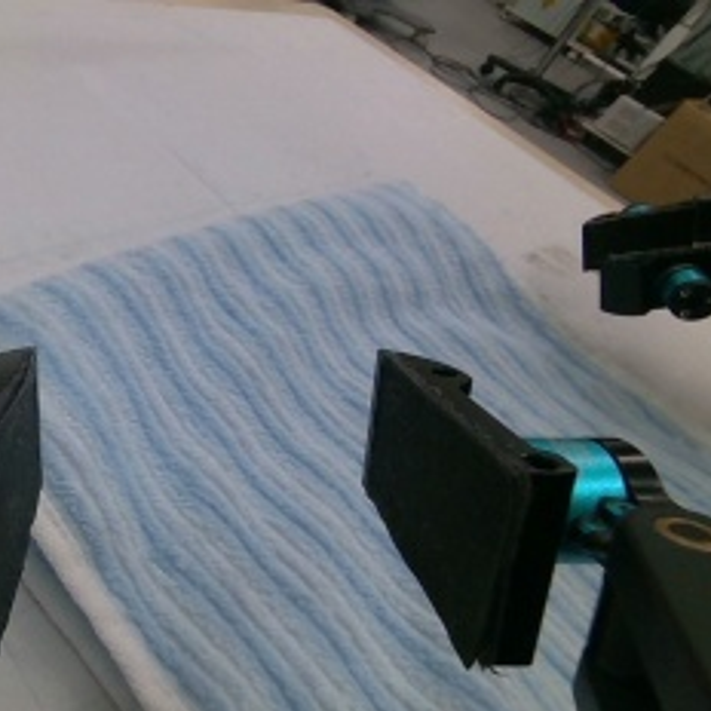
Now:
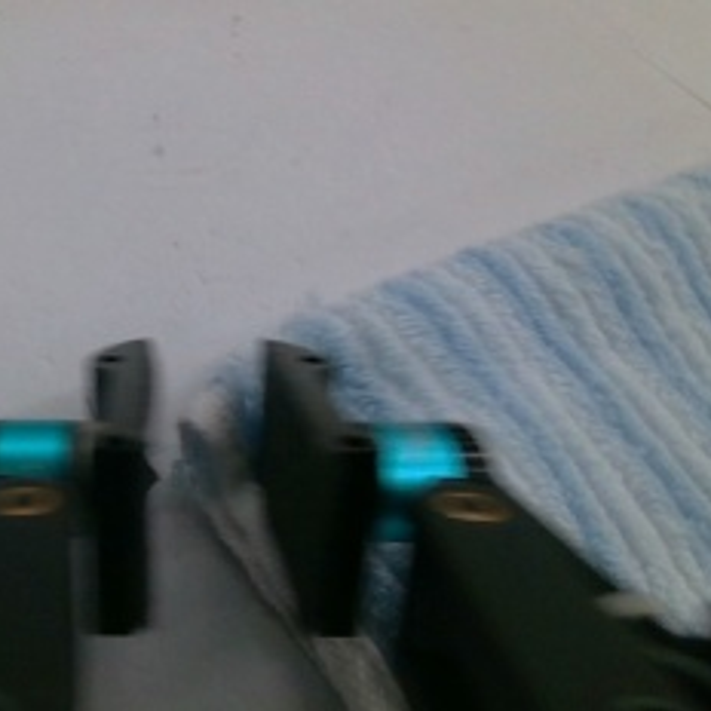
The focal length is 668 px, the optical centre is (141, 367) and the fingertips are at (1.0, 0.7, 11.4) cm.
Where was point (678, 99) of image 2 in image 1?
[185, 173]
